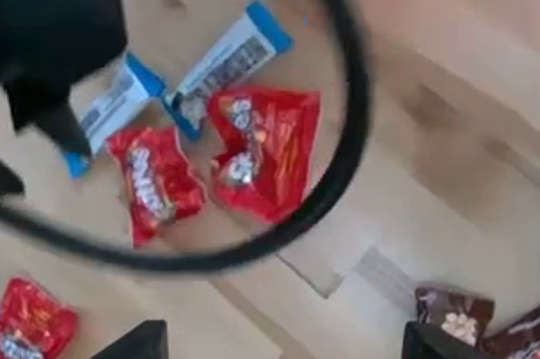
Prompt: is the red packet at pixel (x=265, y=118) over 1.2 in wide
Response: Yes

Prompt: Please tell me how long the red packet at pixel (x=265, y=118) is. I need it in inches. Reply in plain English.
Response: The physical length of the red packet at pixel (x=265, y=118) comes to roughly 3.0 in.

